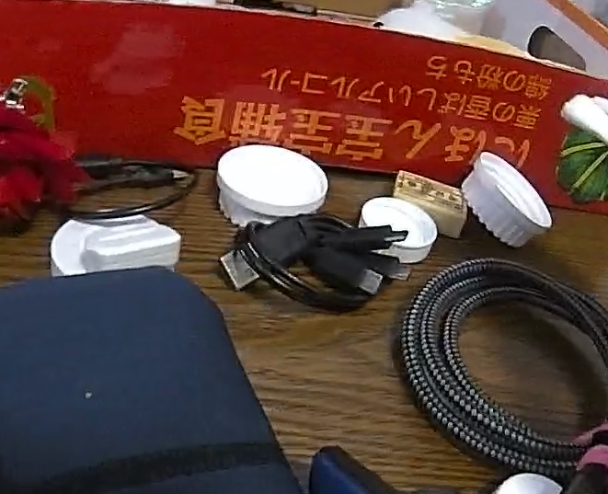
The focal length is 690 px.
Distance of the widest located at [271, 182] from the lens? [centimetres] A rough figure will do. About 25cm
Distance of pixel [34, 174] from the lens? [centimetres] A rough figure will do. About 21cm
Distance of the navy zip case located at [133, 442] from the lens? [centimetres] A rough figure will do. About 13cm
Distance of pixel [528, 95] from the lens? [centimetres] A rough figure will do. About 27cm
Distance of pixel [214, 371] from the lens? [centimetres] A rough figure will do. About 14cm
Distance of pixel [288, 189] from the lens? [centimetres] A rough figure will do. About 25cm
